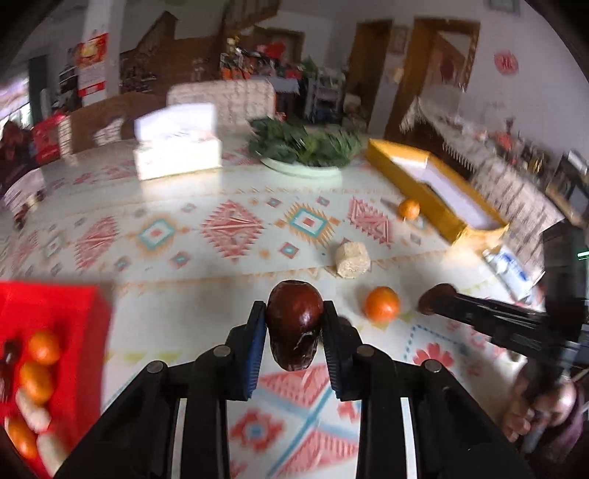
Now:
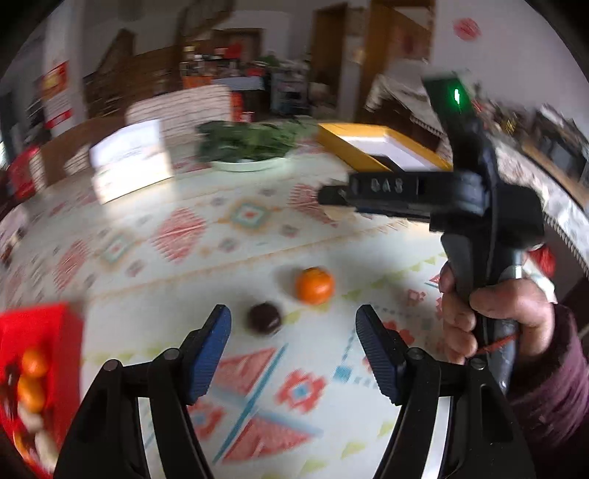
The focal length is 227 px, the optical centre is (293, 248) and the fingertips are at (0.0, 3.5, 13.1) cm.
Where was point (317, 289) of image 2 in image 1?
[384, 308]
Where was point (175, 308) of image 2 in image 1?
[231, 311]
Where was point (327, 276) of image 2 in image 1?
[395, 297]
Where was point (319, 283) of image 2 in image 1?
[387, 303]
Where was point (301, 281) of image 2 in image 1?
[371, 298]
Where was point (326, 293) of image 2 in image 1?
[392, 313]
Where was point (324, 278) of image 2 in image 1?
[393, 299]
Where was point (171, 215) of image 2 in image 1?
[221, 208]
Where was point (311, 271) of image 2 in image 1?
[380, 290]
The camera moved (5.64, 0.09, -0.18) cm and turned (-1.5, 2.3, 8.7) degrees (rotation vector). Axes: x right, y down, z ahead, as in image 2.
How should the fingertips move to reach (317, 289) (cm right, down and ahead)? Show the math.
Same point in image 1: (384, 308)
Lens distortion: too large to triangulate
Depth by eye ≈ 17.9 cm
Right of the camera = (x - centre x) · depth / focal length = (317 - 293) · 17.9 / 227 = 1.9 cm
Down from the camera = (y - centre y) · depth / focal length = (289 - 248) · 17.9 / 227 = 3.2 cm
From the fingertips = (right, down, depth) - fingertips = (1.9, 3.2, 17.9) - (0.0, 3.5, 13.1) = (1.9, -0.3, 4.8) cm
Would the fingertips close on that exact spot? no
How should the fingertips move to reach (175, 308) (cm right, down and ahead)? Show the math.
Same point in image 1: (231, 311)
Lens distortion: too large to triangulate
Depth by eye ≈ 18.1 cm
Right of the camera ≈ -10.7 cm
Down from the camera ≈ 5.5 cm
From the fingertips = (right, down, depth) - fingertips = (-10.7, 5.5, 18.1) - (0.0, 3.5, 13.1) = (-10.7, 2.0, 5.0) cm
Would the fingertips close on that exact spot? no
